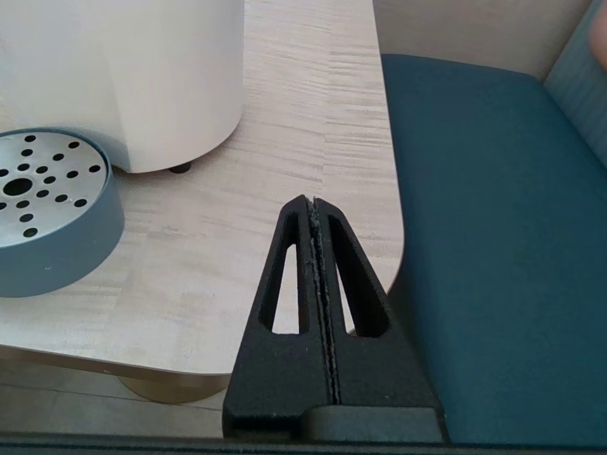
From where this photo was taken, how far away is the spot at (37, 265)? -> Depth: 9 inches.
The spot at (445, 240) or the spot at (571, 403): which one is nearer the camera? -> The spot at (571, 403) is in front.
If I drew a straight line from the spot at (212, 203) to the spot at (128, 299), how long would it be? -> About 4 inches apart.
